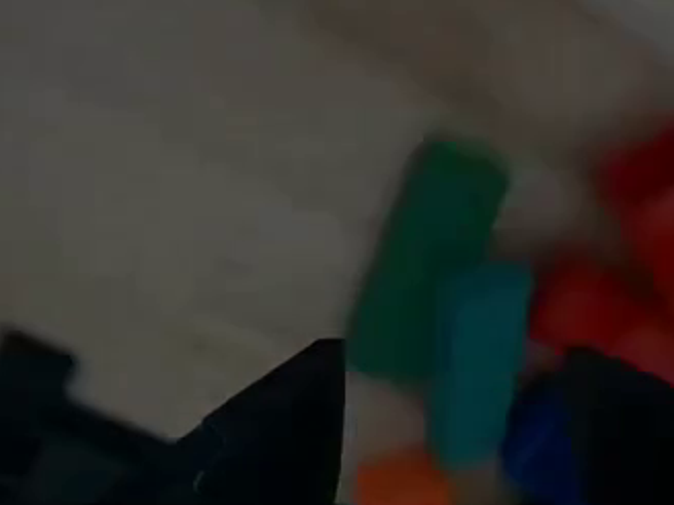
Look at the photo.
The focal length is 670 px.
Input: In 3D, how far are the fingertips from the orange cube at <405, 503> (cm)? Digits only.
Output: 13.2
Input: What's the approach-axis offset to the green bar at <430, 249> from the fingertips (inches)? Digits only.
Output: 3.1
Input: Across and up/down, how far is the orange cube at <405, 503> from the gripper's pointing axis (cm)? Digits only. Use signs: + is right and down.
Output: (-0.7, 10.2)
